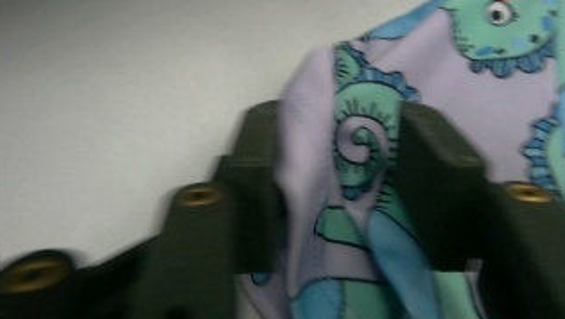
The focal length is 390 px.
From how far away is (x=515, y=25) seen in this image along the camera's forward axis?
111mm

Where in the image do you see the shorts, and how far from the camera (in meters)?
(560, 108), 0.103 meters

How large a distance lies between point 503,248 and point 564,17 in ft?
0.29

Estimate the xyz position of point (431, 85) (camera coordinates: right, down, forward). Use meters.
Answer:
(0.043, -0.022, 0.110)

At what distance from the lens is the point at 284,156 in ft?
0.30

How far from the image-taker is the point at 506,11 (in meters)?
0.11

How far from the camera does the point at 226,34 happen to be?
0.429 ft

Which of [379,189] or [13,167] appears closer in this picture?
[379,189]

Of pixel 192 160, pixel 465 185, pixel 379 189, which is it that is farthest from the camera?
pixel 192 160

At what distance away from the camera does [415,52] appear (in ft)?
0.37

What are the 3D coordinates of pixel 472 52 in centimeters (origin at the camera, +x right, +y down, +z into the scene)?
(5.7, -3.2, 11.1)

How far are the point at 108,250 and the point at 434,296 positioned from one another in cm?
8.1

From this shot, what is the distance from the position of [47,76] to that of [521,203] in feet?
0.45

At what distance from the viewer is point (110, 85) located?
4.93 inches

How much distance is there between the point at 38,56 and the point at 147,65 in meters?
0.04

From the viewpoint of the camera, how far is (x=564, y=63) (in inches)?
4.22

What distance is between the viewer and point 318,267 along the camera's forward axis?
88 millimetres
